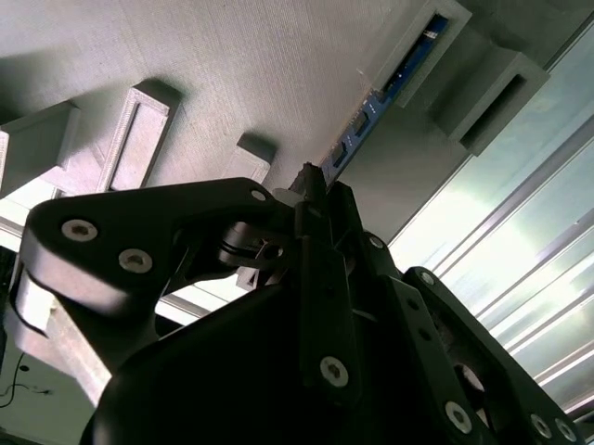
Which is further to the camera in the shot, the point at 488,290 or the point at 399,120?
the point at 488,290

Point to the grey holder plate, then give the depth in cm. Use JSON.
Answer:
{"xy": [232, 75], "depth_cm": 15.1}

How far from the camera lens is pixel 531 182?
0.174 metres

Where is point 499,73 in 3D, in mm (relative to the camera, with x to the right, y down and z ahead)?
(70, -50, 124)

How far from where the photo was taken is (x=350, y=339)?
0.250 ft

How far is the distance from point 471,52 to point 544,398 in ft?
0.399

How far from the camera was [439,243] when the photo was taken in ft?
0.642

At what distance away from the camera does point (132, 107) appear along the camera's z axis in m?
0.148

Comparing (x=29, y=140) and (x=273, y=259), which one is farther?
(x=29, y=140)

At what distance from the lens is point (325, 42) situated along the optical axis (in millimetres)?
143

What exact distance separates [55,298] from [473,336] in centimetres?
10.2

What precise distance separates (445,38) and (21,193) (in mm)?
216

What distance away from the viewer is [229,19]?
14.0 centimetres

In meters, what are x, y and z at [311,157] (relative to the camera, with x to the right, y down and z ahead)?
(0.007, -0.028, 0.168)

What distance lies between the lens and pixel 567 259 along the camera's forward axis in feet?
0.644

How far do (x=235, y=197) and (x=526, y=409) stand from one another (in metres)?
0.090

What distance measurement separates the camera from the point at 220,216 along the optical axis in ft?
0.331

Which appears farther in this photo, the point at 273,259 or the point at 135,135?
the point at 135,135
